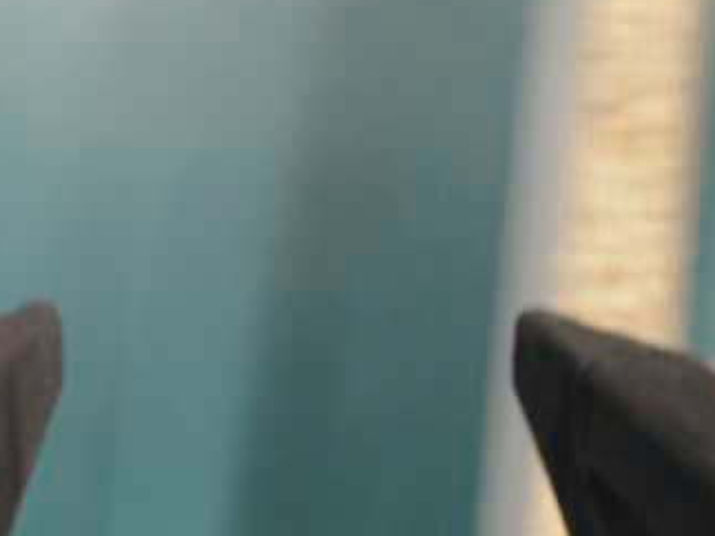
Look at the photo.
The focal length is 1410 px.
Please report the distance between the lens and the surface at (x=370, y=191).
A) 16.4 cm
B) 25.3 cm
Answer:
B
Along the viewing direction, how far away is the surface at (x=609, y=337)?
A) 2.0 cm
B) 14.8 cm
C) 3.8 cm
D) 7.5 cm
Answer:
B
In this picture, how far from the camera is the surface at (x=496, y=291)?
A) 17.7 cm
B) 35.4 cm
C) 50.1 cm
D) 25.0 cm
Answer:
D
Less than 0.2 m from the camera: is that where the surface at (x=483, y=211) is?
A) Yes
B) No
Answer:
B
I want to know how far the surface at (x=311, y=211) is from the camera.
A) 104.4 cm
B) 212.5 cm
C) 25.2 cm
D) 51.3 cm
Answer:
C
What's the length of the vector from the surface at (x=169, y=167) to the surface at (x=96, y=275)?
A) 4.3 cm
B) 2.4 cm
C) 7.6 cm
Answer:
B
